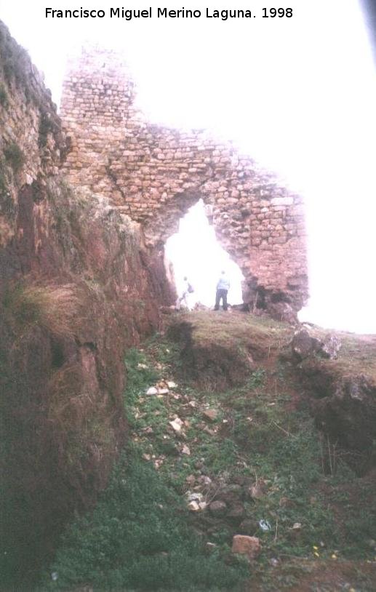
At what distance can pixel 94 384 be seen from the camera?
526 cm

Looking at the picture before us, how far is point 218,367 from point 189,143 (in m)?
6.27

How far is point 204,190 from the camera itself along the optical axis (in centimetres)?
1105

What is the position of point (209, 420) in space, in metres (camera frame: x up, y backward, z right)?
(-1.67, -6.27, 0.29)

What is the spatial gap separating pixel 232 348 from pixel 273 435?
1890 millimetres

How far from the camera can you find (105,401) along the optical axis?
5418 mm

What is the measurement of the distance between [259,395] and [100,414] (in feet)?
8.42

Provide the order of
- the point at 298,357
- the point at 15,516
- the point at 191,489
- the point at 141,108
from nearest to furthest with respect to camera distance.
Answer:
the point at 15,516 < the point at 191,489 < the point at 298,357 < the point at 141,108

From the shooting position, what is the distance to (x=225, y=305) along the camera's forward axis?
35.9 feet

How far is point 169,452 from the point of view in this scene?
5.57m

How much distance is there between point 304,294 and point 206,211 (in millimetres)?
2996

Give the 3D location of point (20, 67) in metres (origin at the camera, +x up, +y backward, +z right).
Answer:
(2.62, -5.33, -1.92)

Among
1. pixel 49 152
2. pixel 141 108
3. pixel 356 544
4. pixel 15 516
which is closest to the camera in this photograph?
pixel 15 516

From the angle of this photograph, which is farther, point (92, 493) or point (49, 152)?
point (49, 152)

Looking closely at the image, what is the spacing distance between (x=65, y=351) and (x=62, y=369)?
19cm

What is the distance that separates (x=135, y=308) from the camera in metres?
8.49

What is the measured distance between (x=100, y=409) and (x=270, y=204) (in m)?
7.26

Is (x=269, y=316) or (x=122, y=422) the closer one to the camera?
(x=122, y=422)

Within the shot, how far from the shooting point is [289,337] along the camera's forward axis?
8141mm

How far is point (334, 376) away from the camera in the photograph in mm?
6250

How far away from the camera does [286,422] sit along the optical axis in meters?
6.04

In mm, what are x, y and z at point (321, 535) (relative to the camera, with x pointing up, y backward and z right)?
(-2248, -4363, 1255)

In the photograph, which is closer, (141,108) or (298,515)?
(298,515)
